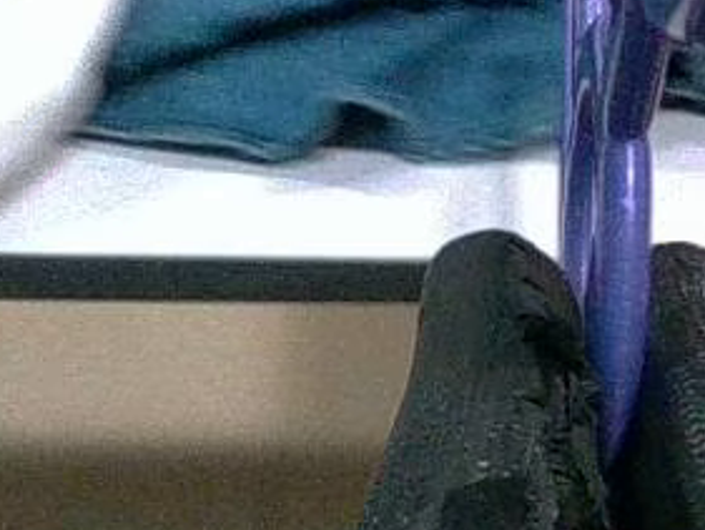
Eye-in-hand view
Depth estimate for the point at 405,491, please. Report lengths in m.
0.063 m.
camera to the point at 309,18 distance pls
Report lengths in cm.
36.3 cm.
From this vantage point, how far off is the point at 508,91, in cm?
33.0 cm.
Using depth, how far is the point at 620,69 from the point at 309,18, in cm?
30.1 cm.
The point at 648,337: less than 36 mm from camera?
No.
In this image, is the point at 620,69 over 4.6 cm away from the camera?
Yes.
